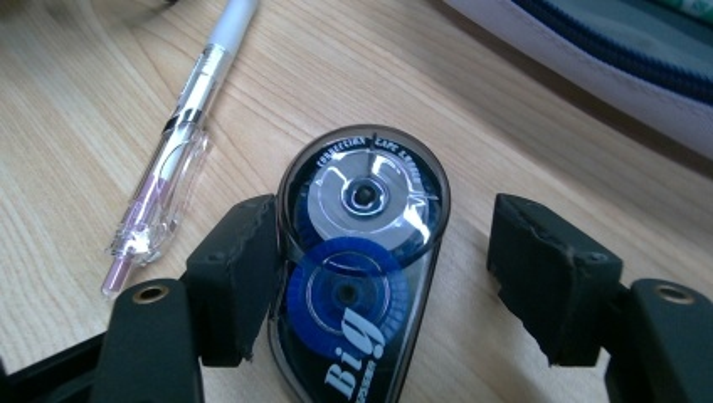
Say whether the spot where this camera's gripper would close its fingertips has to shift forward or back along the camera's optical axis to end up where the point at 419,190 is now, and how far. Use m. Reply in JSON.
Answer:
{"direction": "back", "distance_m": 0.024}

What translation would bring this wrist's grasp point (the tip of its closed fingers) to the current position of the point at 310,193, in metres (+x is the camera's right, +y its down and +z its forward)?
(-0.020, -0.008, -0.022)

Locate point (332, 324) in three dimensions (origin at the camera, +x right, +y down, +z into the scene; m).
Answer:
(-0.005, 0.027, 0.080)

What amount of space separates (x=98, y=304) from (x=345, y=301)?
80 mm

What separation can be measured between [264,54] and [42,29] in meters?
0.110

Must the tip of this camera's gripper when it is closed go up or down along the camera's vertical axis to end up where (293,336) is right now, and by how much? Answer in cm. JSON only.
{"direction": "down", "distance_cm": 2.4}

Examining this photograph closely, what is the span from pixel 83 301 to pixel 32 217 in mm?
40

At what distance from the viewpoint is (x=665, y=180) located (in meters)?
0.114

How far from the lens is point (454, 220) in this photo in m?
0.113

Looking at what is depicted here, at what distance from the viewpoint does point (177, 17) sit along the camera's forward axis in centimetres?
16.5

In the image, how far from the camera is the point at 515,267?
0.080m

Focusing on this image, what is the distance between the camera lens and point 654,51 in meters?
0.116

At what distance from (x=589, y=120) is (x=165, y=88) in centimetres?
15.9

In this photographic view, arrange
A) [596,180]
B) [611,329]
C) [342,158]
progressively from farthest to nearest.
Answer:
[596,180] > [342,158] > [611,329]

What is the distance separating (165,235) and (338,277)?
0.211 ft

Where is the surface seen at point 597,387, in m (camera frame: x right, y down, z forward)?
(0.059, 0.045, 0.089)

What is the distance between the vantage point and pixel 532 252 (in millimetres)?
74

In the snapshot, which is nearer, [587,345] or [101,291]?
[587,345]

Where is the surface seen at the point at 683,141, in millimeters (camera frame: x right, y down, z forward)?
(94, -17, 104)

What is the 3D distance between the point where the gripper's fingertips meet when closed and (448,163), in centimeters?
3.1

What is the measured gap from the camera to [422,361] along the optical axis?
0.314 ft

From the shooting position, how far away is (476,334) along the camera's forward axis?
0.321ft

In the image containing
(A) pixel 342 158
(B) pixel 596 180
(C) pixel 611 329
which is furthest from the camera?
(B) pixel 596 180

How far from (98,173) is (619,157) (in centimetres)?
17.9

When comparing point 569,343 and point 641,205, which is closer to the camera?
point 569,343

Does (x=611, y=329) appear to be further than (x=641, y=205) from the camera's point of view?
No

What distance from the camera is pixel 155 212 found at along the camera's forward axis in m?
0.113
